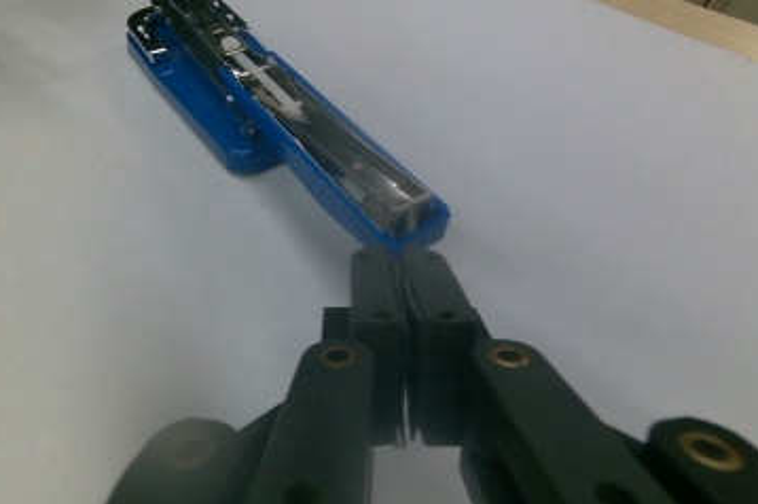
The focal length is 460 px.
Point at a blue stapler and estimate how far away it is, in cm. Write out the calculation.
Position in the image: (265, 121)
Opposite edges: (244, 172), (317, 92)
Span in the image = √((317 − 244)² + (172 − 92)²) = 108 px
Real span ≈ 4.4 cm
Distance from the camera = focal length × real span / span in the image = 460 × 4.4 / 108 = 18.7 cm
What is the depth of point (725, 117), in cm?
22.8
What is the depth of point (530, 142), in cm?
21.1
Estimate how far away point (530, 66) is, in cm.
25.0
